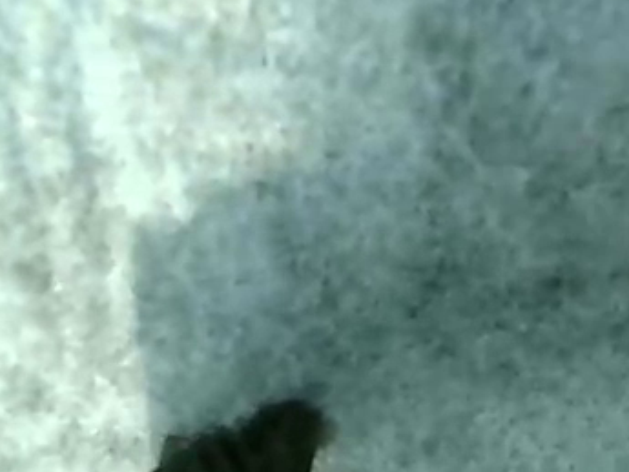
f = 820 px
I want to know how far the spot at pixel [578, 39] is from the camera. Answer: 103 mm
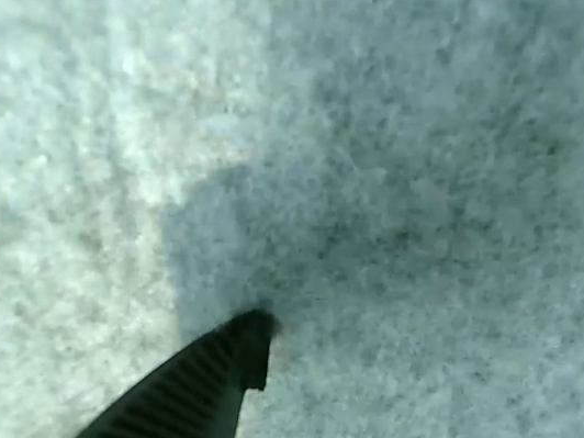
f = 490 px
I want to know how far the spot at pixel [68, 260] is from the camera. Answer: 104 mm
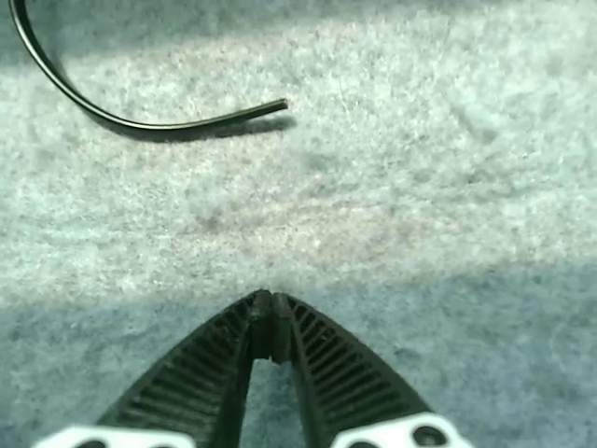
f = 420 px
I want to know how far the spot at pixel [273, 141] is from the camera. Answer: 147 mm
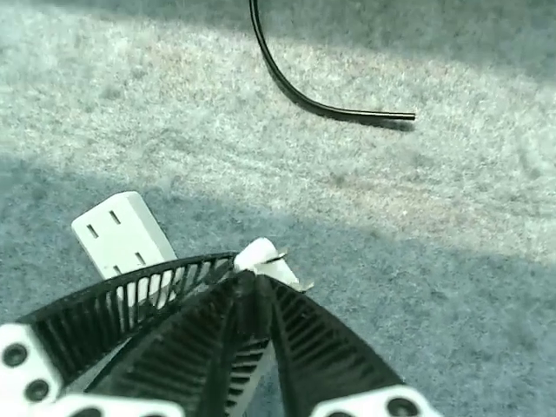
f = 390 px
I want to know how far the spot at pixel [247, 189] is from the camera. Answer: 201 mm
